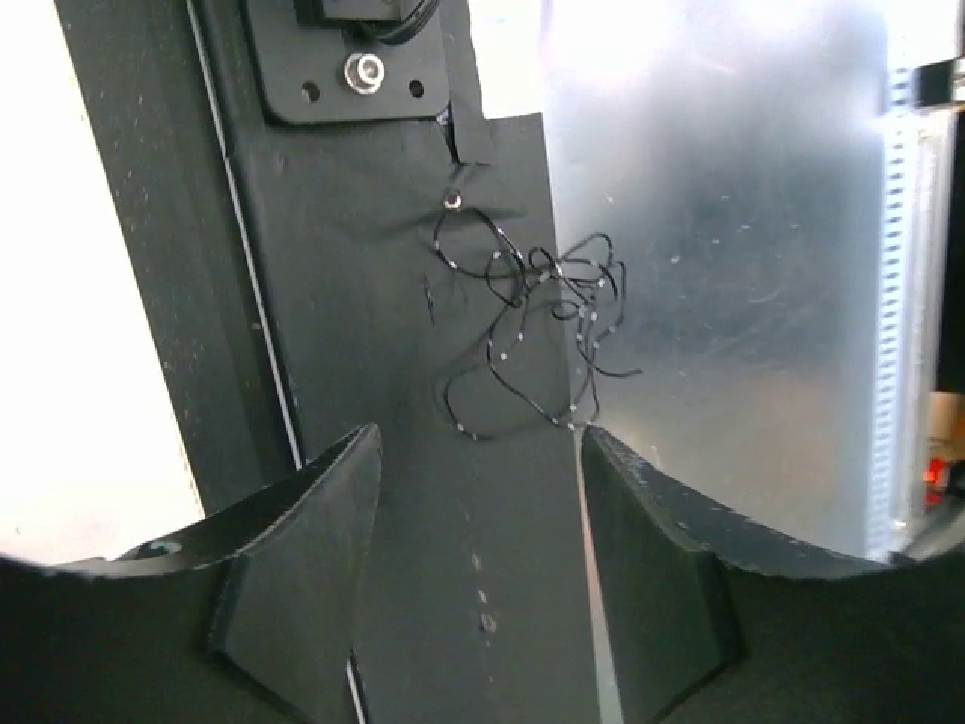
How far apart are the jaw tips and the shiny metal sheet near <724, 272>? I'd put it at 9.6 inches.
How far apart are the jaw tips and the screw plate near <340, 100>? I'd put it at 5.0 inches.
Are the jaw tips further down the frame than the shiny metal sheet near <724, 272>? Yes.
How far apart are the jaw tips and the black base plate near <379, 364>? I'd put it at 3.5 inches.
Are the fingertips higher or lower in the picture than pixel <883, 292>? The fingertips are lower in the picture.
